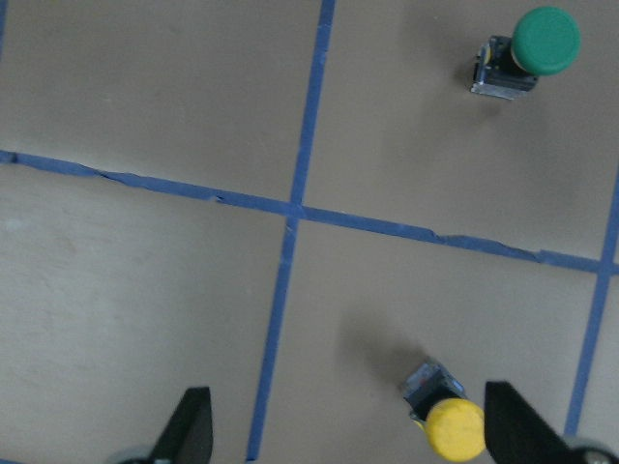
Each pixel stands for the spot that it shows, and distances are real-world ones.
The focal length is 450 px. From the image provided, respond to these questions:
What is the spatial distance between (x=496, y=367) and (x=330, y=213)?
0.572 feet

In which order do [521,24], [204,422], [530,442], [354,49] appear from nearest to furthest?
[530,442] → [204,422] → [521,24] → [354,49]

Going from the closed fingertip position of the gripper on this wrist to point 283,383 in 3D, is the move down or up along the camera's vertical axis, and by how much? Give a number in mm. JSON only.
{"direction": "down", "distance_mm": 59}

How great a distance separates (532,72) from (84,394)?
0.388 meters

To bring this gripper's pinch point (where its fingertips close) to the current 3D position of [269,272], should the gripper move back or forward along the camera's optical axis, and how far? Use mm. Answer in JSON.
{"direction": "forward", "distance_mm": 182}

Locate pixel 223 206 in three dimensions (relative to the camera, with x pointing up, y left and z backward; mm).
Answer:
(19, 66, -339)

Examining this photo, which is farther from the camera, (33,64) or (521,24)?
(33,64)

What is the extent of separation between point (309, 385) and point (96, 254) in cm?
19.1

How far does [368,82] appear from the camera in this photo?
1.092 ft

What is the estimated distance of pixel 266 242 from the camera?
34.1 cm

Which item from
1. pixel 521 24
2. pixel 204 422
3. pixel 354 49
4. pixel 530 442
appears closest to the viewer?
pixel 530 442

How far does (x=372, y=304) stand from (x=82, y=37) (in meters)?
0.294

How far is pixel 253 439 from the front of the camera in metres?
0.351

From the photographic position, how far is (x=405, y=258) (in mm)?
340

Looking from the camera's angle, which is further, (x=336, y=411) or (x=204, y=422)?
(x=336, y=411)

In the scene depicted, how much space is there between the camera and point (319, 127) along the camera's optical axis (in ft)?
1.099

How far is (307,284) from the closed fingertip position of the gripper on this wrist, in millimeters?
184

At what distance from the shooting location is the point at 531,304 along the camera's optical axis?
13.43 inches

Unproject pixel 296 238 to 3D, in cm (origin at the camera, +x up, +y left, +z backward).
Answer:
(-0.5, 1.1, -34.0)

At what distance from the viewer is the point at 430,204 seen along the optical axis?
0.338 m

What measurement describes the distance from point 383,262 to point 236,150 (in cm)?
13.9

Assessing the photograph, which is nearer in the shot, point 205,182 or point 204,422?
point 204,422

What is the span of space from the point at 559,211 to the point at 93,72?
1.191ft

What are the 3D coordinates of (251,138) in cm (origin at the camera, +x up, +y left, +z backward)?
(7.0, 4.4, -33.6)

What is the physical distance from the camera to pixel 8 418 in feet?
1.154

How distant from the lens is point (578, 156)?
33.4 cm

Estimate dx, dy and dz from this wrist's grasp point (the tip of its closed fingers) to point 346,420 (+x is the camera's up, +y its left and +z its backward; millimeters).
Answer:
(-89, -16, -189)
